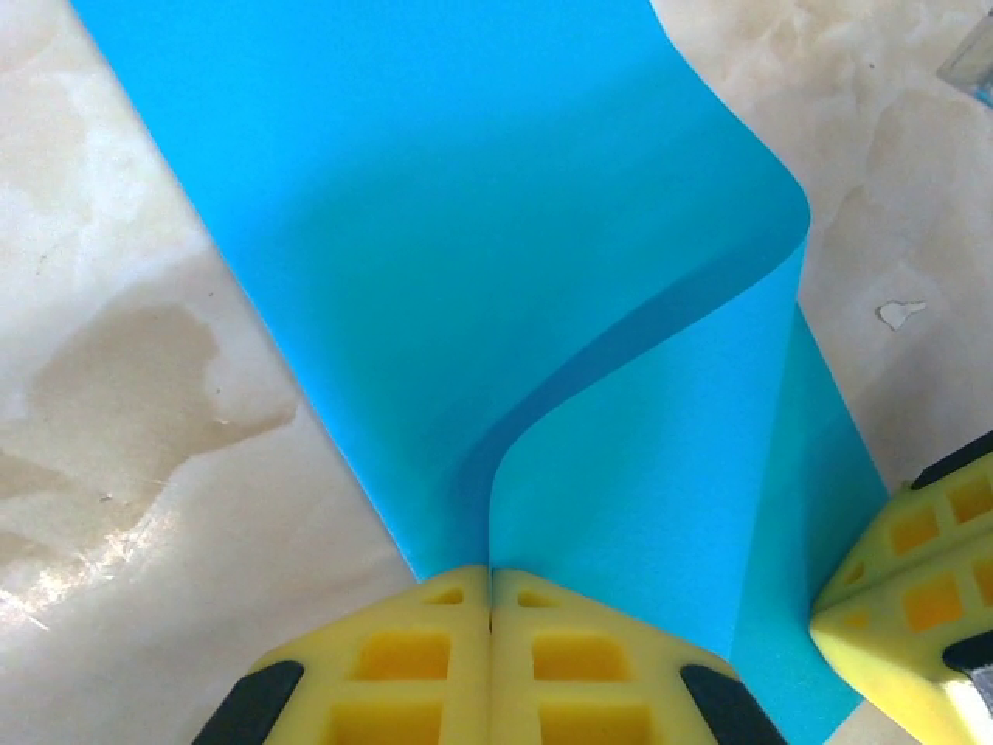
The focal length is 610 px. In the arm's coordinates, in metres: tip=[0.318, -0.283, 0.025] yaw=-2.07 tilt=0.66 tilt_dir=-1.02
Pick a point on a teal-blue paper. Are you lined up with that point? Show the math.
Teal-blue paper: at (512, 247)
Going straight down, the gripper lands at: (470, 586)
Error right in the picture ~ 0.006 m
Error up in the picture ~ 0.058 m
Picture right, in the arm's axes = (cos(yaw), sin(yaw)) = (cos(-2.07), sin(-2.07)) = (-0.479, -0.878)
Picture up, in the arm's axes = (-sin(yaw), cos(yaw)) = (0.878, -0.479)
Move = error right * picture right + error up * picture up = 0.006 * (-0.479, -0.878) + 0.058 * (0.878, -0.479) = (0.048, -0.033) m
New position = tip + move = (0.318, -0.283) + (0.048, -0.033) = (0.366, -0.316) m
Length of the move = sqrt(0.048**2 + (-0.033)**2) = 0.058 m
Lined up (within 0.02 m)? 0.058 >= 0.02, so no
